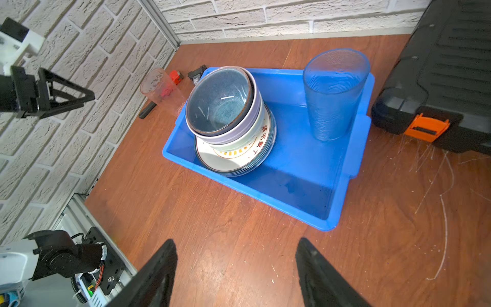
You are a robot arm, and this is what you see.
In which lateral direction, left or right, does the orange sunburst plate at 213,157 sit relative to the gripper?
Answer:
Left.
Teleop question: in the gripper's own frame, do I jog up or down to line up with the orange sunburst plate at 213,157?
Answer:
Down.
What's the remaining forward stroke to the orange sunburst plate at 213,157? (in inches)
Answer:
11.9 inches.
